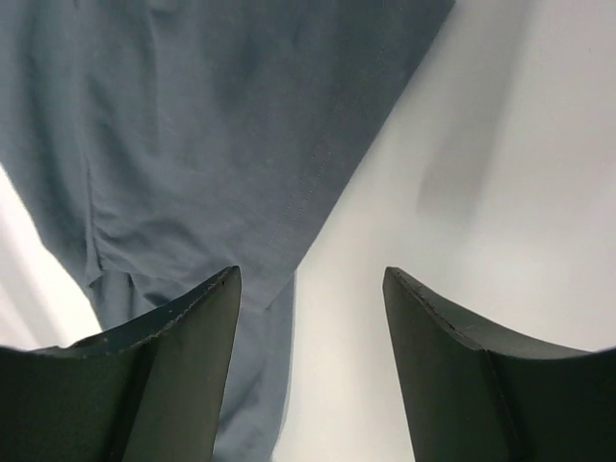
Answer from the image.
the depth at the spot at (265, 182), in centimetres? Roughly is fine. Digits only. 19
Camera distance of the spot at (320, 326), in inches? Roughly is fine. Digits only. 10
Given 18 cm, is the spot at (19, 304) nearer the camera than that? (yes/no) no
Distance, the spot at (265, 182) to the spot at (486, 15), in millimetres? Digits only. 118
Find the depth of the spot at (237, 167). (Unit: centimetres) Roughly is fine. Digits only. 20
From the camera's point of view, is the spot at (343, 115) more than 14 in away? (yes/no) no
